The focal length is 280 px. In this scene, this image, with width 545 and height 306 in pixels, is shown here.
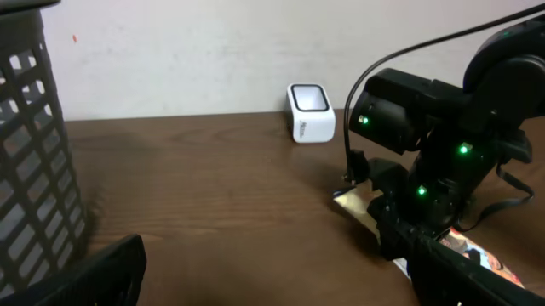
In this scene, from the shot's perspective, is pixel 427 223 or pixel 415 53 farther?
pixel 415 53

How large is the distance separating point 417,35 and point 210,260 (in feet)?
2.189

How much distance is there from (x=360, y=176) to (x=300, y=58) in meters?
0.377

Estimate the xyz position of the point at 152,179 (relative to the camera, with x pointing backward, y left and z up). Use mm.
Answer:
(-448, 199, -43)

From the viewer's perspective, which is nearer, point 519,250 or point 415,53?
point 519,250

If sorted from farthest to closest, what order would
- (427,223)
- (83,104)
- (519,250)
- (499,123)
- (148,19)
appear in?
(83,104), (148,19), (519,250), (427,223), (499,123)

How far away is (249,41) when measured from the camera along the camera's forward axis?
57.6 cm

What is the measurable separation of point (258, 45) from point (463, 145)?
46.7 cm

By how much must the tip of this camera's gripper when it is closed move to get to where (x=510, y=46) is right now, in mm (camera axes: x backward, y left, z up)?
(-83, -154, 103)

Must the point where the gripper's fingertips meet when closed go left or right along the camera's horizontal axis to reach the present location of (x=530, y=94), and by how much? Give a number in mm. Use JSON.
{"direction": "right", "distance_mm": 163}

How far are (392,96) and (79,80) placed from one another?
58.4 cm

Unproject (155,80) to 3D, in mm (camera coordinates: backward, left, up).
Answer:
(-577, 252, 154)

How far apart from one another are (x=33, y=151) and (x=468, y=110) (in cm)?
34.2

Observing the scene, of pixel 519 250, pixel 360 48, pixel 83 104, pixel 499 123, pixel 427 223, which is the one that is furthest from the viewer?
pixel 360 48

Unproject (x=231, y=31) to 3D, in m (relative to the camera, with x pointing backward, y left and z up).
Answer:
(-0.558, 0.090, 0.248)

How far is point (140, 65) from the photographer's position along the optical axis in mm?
555

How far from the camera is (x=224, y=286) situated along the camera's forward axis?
311mm

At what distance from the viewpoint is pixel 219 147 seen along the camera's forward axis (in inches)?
21.18

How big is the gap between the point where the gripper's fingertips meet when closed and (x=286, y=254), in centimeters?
27.6

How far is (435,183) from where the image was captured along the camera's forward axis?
25.0 centimetres

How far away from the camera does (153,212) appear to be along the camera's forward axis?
39.1cm

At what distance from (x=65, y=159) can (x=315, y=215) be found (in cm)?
31.5

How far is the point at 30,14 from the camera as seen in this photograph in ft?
0.669

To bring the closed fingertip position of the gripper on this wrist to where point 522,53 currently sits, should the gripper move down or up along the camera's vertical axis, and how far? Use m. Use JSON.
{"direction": "up", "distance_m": 0.098}

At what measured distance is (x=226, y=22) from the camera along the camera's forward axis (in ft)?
1.795

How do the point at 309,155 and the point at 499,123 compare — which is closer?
the point at 499,123

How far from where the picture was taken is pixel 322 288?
12.58 inches
